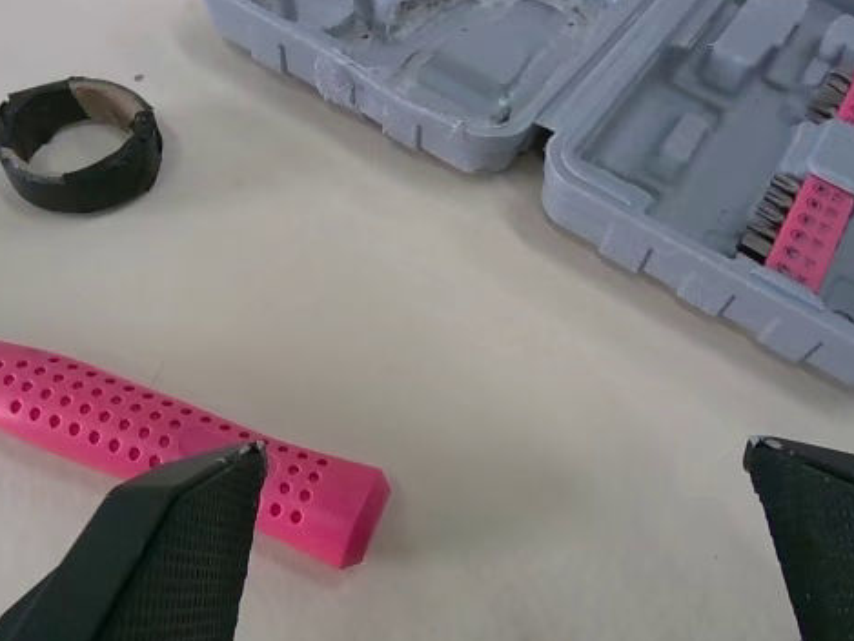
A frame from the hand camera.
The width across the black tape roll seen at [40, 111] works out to 1.7 in.
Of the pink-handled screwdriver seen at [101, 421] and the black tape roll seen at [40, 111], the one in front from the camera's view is the pink-handled screwdriver.
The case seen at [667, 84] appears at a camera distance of 9.6 in.
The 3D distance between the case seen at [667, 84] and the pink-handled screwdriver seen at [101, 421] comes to 8.1 in.
